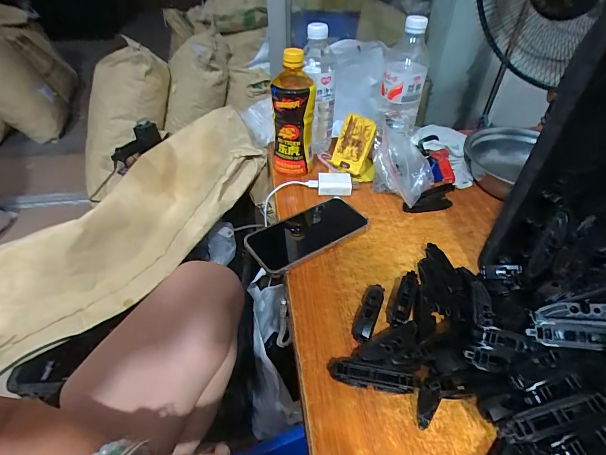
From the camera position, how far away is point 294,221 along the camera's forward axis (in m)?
0.644

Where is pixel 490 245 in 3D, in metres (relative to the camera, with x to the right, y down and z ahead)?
(0.218, 0.021, 0.400)

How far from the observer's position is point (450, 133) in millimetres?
644

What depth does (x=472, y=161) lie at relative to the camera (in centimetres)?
58.6

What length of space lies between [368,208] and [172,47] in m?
2.007

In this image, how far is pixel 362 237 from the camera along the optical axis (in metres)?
0.488

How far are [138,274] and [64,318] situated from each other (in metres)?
0.162

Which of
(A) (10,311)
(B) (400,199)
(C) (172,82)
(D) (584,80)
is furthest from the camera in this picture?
(C) (172,82)

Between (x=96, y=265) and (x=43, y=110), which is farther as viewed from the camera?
(x=43, y=110)

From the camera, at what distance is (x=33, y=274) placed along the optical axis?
2.265ft

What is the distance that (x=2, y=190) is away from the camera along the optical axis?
1.735m

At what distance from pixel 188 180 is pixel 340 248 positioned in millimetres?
490

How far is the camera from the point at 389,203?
1.800 ft

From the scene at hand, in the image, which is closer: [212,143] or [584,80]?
[584,80]

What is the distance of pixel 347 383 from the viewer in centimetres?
33.0

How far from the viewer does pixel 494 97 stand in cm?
137.3

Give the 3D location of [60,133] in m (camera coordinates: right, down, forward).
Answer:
(-1.370, -0.529, 1.946)

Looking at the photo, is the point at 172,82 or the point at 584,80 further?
the point at 172,82

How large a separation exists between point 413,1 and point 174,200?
1282 millimetres

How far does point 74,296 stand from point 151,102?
95.7 cm

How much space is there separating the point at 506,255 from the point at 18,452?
0.477 meters

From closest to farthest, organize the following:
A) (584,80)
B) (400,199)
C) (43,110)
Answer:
(584,80), (400,199), (43,110)

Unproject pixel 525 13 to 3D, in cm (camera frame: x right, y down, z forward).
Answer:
(71.5, -68.6, 110.7)
